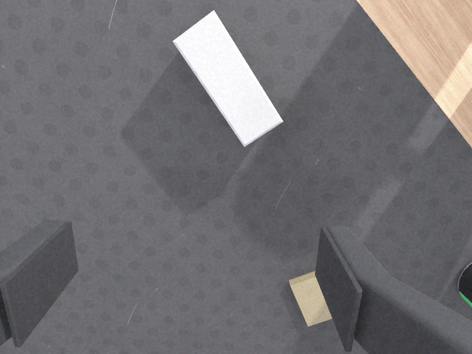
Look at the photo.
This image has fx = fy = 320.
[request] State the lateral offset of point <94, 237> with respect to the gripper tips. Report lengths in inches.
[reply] left: 4.1 inches
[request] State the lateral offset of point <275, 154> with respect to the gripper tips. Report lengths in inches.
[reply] right: 1.7 inches
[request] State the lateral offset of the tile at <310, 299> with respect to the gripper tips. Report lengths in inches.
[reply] right: 3.1 inches
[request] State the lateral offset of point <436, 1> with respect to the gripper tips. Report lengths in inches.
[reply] right: 5.8 inches
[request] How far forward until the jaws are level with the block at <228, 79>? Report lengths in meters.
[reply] approximately 0.105 meters
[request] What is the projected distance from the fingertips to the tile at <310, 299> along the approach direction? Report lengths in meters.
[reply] approximately 0.137 meters
